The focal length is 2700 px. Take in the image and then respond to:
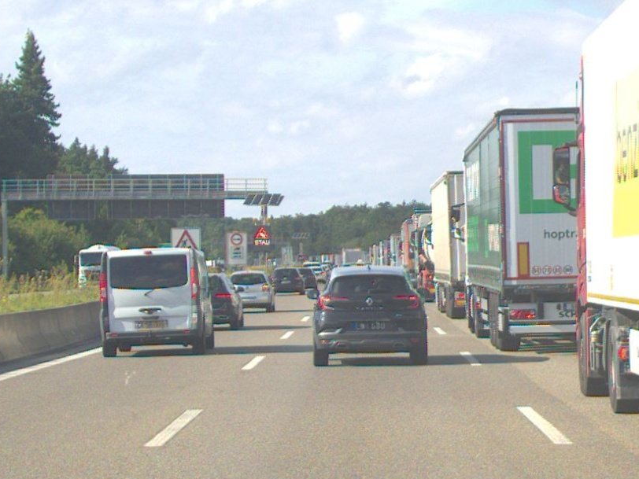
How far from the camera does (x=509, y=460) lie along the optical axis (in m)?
21.0

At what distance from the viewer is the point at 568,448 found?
22.3 metres

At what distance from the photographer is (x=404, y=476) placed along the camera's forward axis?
63.4 feet

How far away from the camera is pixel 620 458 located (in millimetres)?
21192

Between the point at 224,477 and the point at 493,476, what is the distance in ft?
6.36

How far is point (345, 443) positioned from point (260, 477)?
3721 millimetres

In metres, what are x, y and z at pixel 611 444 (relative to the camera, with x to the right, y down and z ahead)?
(2.48, 1.73, 22.79)

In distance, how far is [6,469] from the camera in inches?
804

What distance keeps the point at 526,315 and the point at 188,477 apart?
25.9 m

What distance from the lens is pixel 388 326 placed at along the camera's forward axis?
40.6 metres

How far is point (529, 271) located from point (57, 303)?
48.1ft

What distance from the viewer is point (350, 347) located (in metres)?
41.4

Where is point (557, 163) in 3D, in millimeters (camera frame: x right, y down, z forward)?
(3885, -1232, 44006)

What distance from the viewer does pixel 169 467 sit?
802 inches

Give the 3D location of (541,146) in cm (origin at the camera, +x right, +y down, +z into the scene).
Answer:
(363, -150, 4406)

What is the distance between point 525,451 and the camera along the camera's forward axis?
72.1 ft

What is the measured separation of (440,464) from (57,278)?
128 feet
